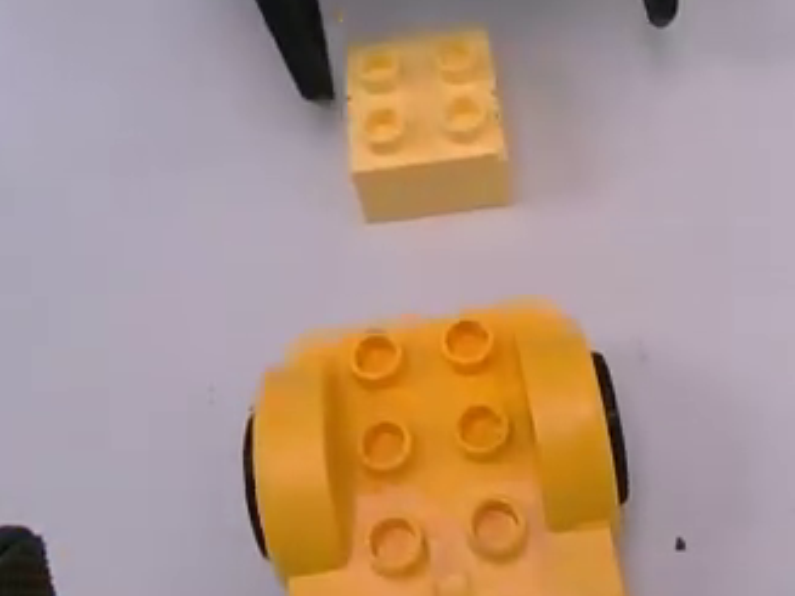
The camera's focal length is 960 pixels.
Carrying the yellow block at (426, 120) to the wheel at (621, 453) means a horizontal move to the right in the frame.
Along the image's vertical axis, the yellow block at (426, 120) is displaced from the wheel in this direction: up.
